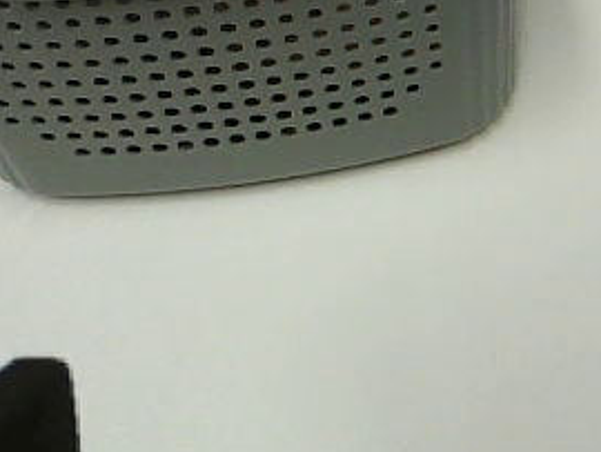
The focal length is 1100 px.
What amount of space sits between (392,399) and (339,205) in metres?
0.091

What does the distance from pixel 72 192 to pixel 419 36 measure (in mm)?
164

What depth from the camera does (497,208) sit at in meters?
0.437

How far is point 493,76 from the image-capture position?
0.431m

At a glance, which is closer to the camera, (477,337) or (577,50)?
(477,337)

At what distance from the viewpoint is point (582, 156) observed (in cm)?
44.4

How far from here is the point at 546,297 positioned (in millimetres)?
410

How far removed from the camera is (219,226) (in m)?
0.457

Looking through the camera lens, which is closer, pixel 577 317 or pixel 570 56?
pixel 577 317

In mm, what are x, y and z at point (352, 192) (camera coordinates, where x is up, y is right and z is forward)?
(14, 22, 455)

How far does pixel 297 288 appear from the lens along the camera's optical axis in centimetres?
43.2

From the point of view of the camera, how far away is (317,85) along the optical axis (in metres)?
0.412

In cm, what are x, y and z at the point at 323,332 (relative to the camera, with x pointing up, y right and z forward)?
(-4.0, 0.9, 41.8)

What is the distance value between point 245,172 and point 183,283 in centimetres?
5.1

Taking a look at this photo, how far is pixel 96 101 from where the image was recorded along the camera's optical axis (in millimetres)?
416

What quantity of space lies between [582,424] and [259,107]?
165mm

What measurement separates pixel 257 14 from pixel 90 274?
137mm

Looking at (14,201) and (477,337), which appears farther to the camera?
(14,201)

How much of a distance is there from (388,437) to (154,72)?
0.156 meters

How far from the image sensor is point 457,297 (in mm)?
416

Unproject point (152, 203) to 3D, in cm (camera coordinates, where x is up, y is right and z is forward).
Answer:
(1.0, -6.1, 47.0)
